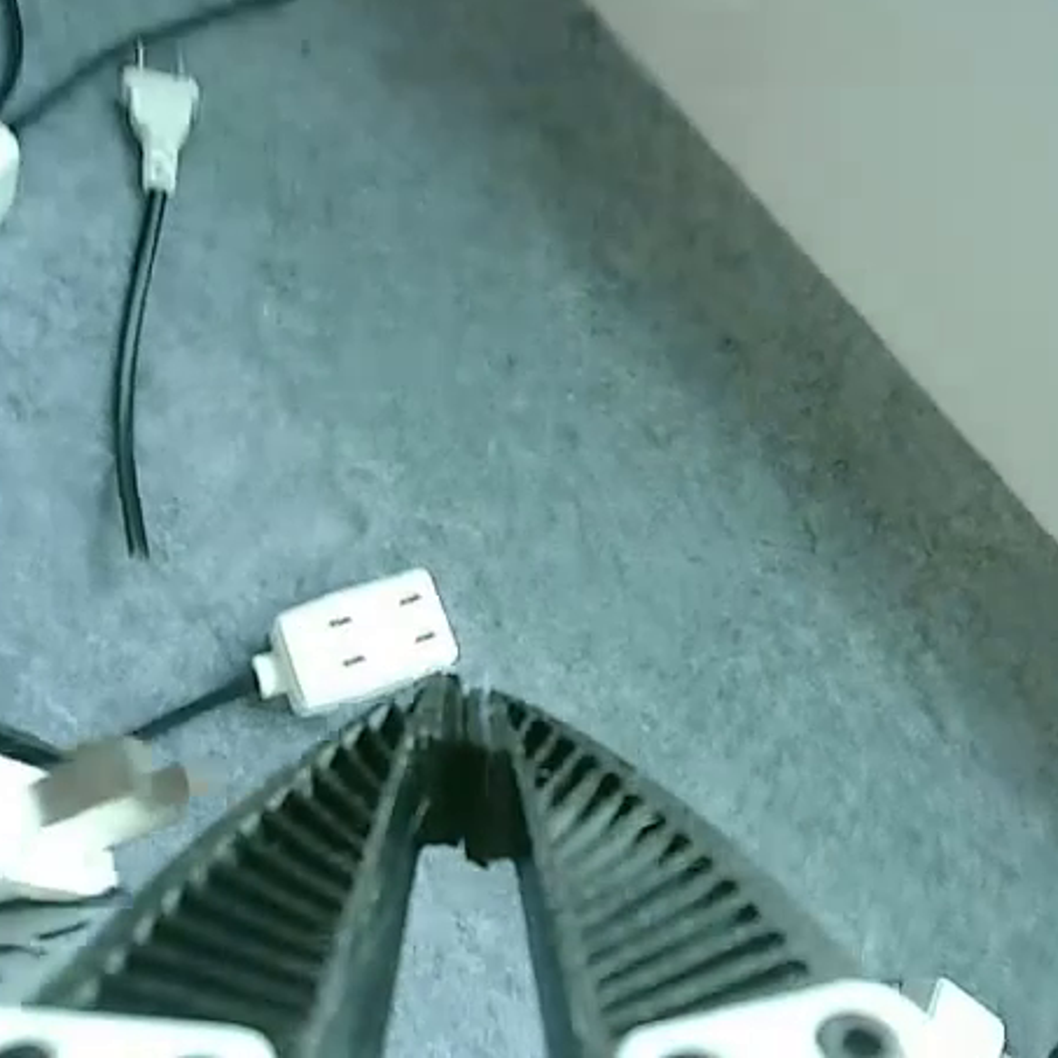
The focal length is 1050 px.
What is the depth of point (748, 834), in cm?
35.2
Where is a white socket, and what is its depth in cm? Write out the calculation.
Position in the image: (351, 641)
Opposite edges: (260, 676), (444, 615)
Size in the image = √((444 − 260)² + (676 − 615)²) = 194 px
Actual size ≈ 5.4 cm
Depth = focal length × actual size ÷ size in the image = 1050 × 5.4 ÷ 194 = 29.2 cm
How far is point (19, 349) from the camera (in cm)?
31.0
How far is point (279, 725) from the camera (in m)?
0.303
